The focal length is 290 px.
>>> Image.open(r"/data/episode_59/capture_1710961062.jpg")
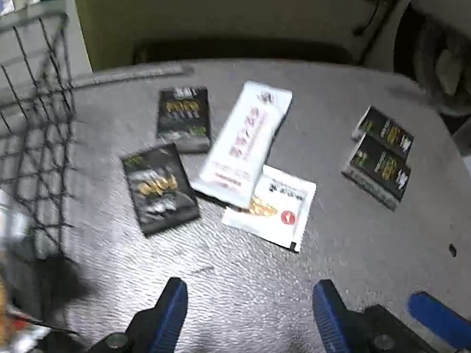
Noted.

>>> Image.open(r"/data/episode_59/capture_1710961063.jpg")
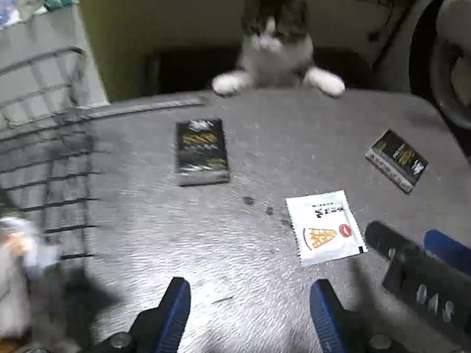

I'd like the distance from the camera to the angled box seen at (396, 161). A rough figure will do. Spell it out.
Twenty-seven centimetres.

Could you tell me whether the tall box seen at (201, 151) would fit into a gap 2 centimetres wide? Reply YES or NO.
NO.

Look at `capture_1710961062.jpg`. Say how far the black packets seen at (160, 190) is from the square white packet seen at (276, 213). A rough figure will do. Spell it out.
Nine centimetres.

